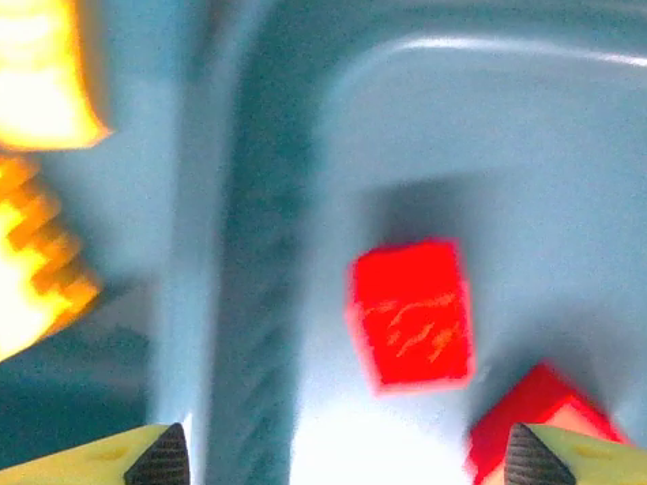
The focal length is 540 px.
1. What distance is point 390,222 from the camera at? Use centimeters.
17.9 centimeters
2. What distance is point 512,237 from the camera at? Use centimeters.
17.3 centimeters
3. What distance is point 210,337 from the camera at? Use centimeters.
13.2 centimeters
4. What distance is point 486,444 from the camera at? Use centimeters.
16.9 centimeters
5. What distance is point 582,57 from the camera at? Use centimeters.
16.1 centimeters
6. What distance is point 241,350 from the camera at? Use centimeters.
15.2 centimeters
